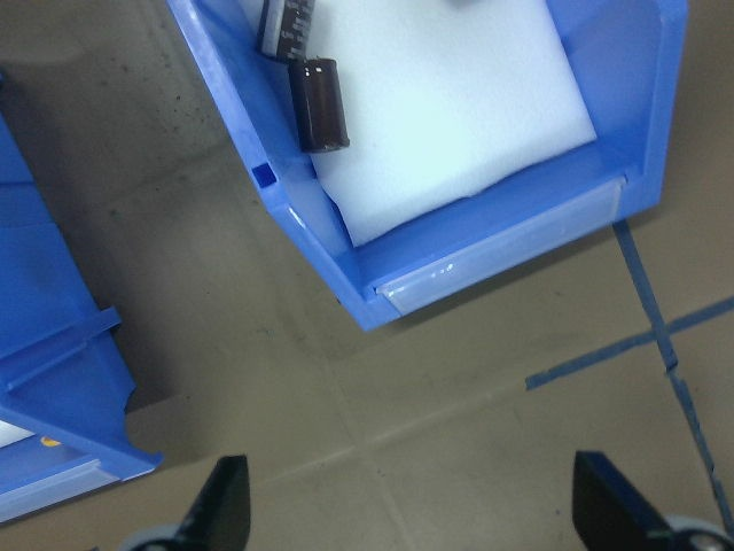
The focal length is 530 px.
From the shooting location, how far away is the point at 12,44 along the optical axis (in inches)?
14.55

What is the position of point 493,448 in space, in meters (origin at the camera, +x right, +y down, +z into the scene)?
(0.094, 0.134, 0.410)

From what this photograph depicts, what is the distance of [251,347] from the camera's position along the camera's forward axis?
0.403 metres

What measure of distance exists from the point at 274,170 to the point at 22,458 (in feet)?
1.028

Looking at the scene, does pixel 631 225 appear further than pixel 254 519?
No

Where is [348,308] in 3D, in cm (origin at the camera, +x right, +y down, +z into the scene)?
(-1.4, 2.0, 32.0)

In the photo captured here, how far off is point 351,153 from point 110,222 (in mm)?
188

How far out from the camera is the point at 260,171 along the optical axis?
242 mm

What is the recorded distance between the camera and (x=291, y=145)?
311 millimetres

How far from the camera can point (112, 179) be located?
0.384 meters

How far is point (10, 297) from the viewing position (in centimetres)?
31.0

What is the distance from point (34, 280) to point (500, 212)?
0.299m

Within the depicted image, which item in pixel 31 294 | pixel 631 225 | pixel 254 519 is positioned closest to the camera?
pixel 31 294

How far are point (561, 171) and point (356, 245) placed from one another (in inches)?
5.53

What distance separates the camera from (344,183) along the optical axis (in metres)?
0.353

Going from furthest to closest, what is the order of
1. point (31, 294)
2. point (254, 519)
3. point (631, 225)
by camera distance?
point (254, 519)
point (631, 225)
point (31, 294)

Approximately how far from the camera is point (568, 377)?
1.303 ft

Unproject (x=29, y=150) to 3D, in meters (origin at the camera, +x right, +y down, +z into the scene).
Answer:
(-0.248, -0.089, 0.382)

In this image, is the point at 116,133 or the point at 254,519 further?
the point at 254,519

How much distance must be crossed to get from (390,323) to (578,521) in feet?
0.846

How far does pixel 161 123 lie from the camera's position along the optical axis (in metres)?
0.376

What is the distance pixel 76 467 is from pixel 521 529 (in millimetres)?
331

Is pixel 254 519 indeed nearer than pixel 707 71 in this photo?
No
